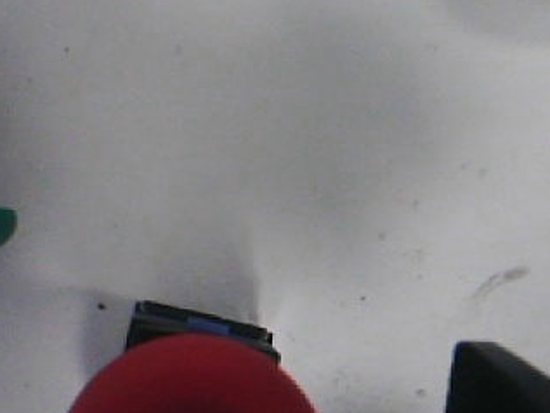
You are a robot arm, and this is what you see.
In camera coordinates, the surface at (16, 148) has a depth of 18.8 cm.
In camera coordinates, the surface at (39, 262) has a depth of 18.6 cm.
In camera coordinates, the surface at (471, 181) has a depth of 20.6 cm.
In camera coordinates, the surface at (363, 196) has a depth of 20.2 cm.
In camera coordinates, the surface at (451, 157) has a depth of 20.6 cm.
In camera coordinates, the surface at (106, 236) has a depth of 18.9 cm.
